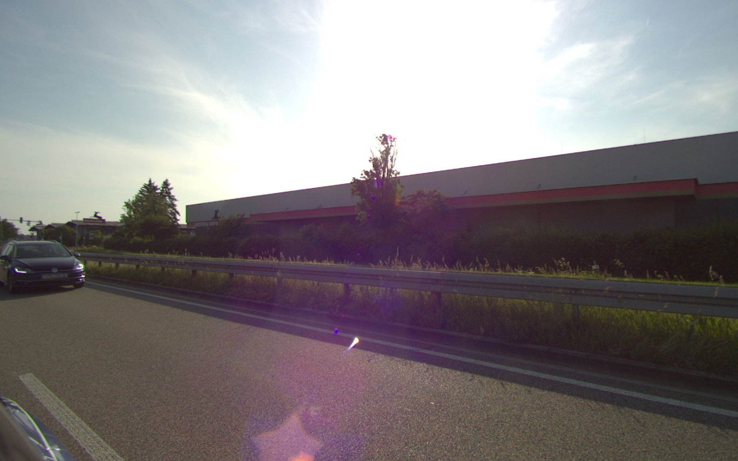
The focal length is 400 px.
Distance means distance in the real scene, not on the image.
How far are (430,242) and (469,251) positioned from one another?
3.80 metres

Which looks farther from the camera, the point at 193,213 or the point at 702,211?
the point at 193,213

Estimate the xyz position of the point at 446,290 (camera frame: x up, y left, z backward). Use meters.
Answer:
(-0.89, -1.16, -6.14)

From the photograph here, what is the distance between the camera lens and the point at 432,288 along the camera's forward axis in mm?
6358

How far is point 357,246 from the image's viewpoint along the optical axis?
37.2 metres

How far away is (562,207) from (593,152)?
16.2 ft

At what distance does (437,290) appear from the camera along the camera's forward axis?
6.23 m

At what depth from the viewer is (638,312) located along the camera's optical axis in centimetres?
489

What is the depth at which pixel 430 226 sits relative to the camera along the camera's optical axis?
33164mm

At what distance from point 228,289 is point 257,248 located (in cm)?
3859

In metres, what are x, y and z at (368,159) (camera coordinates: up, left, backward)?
(6.03, 0.08, -35.34)

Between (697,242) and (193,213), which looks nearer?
(697,242)

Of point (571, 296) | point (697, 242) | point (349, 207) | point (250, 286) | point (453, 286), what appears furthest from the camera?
point (349, 207)

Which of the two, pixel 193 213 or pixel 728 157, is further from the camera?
pixel 193 213

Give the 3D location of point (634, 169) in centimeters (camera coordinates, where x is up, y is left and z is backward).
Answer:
(463, -2070, -3207)

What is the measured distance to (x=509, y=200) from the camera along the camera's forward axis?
34.1 metres

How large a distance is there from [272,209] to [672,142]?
1920 inches

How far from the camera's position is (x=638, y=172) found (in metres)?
31.9

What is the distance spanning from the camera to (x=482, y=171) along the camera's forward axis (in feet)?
131

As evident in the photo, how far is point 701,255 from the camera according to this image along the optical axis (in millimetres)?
21694

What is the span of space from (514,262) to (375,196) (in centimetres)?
1464

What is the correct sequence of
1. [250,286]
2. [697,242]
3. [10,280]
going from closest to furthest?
[250,286]
[10,280]
[697,242]

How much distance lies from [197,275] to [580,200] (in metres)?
28.6
